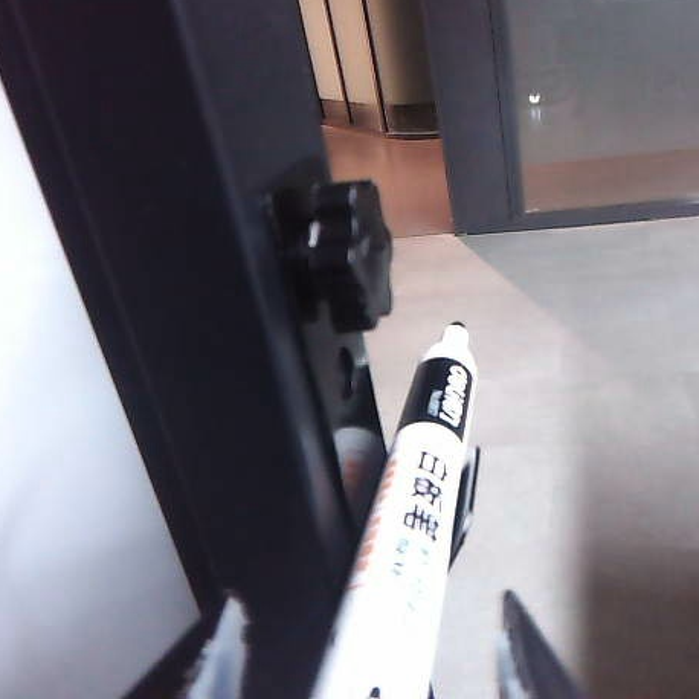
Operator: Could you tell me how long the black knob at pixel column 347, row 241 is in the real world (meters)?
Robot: 0.023 m
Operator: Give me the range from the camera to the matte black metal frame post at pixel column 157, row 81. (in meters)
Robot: 0.086 m
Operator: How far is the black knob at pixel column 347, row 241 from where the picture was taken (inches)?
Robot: 3.9 in
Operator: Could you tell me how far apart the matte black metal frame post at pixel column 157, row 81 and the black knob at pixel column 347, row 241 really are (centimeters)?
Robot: 3.1 cm
